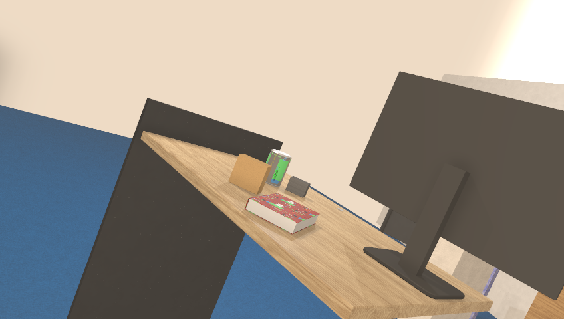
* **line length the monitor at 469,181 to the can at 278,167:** 0.60 m
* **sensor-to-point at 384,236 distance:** 1.34 m
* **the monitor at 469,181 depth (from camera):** 0.99 m
